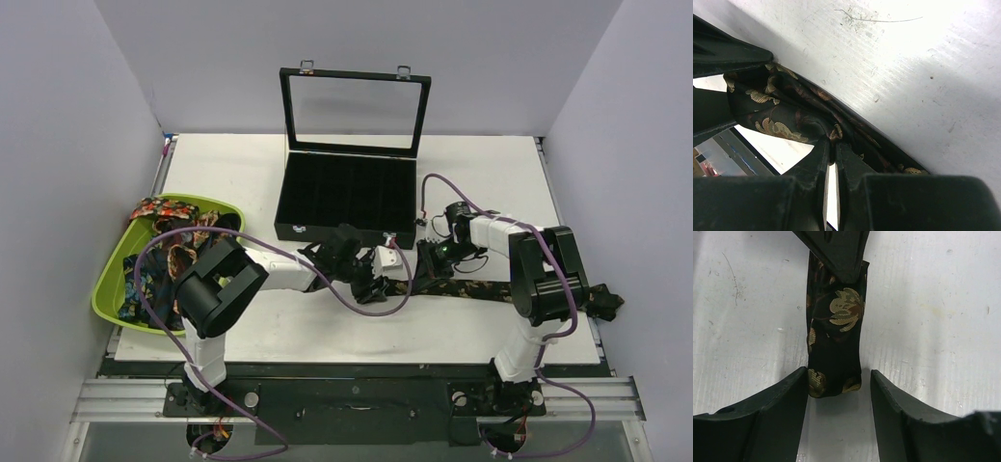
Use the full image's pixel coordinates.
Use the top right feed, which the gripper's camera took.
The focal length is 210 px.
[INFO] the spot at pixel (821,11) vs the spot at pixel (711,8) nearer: the spot at pixel (821,11)
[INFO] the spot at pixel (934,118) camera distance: 10.0 cm
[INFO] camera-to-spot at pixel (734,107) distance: 15.3 cm
